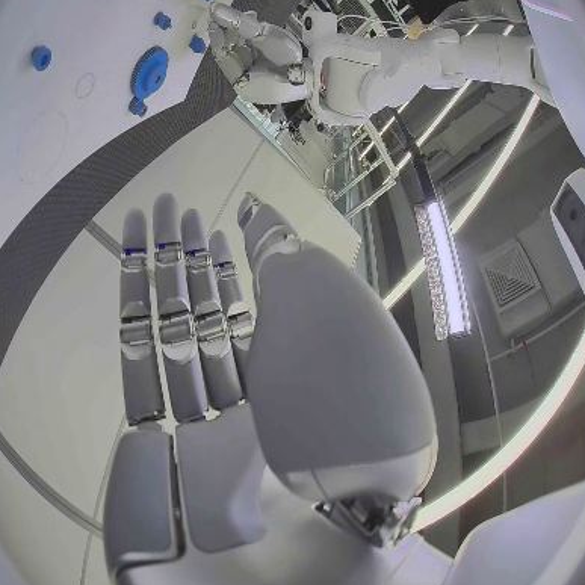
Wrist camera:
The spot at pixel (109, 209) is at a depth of 74.6cm.
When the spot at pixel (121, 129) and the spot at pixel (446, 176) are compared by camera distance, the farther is the spot at pixel (446, 176).
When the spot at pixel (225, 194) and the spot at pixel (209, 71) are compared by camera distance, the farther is the spot at pixel (225, 194).
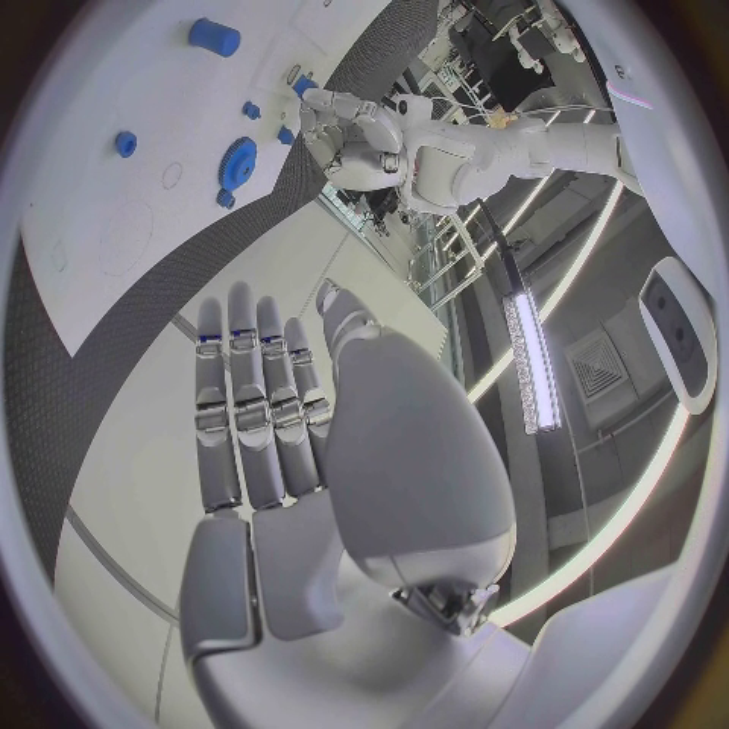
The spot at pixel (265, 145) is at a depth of 22.4cm.
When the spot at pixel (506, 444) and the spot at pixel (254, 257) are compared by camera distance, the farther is the spot at pixel (506, 444).
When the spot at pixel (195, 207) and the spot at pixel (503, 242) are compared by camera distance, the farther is the spot at pixel (503, 242).
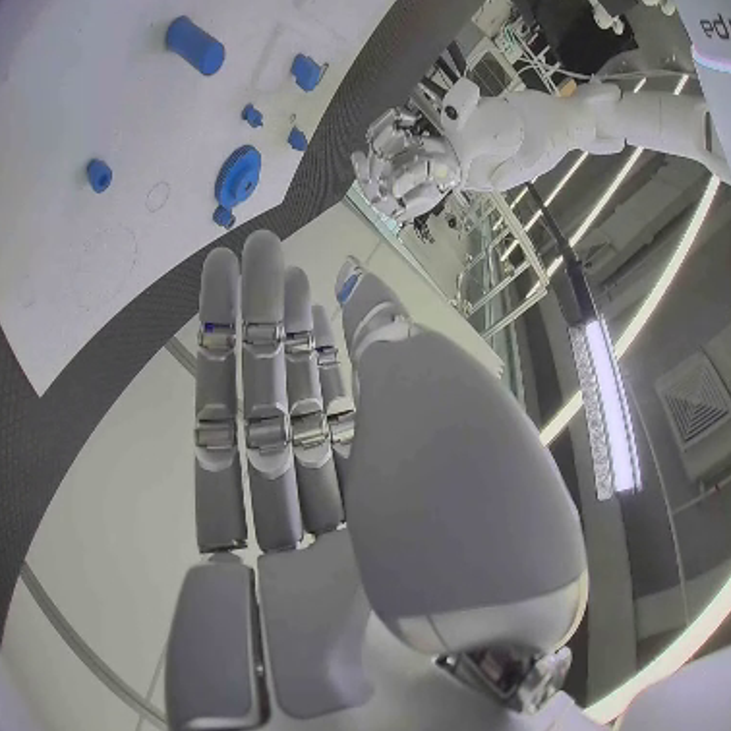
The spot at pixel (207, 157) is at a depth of 19.4cm.
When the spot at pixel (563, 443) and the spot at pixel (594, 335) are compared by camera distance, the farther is the spot at pixel (563, 443).
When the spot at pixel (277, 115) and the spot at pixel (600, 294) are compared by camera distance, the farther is the spot at pixel (600, 294).
